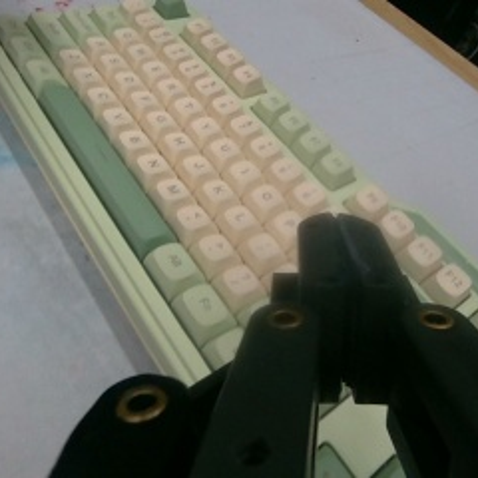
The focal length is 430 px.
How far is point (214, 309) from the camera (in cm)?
16.9
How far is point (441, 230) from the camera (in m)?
0.232
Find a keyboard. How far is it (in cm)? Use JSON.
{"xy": [190, 164], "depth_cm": 21.4}
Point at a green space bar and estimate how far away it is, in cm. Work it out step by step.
Location: (138, 220)
Edge pixels: (87, 178), (119, 157)
Size in the image = √((119 − 87)² + (178 − 157)²) = 38 px
Actual size ≈ 1.7 cm
Depth = focal length × actual size / size in the image = 430 × 1.7 / 38 = 19.2 cm
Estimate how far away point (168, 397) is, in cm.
6.0
